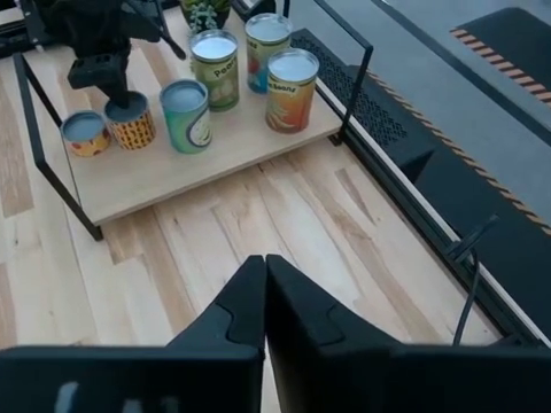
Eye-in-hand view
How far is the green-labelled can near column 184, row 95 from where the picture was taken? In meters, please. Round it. Somewhere near 0.51 m.
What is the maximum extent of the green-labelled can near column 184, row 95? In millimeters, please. About 101 mm.
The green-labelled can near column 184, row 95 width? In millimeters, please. The green-labelled can near column 184, row 95: about 60 mm.
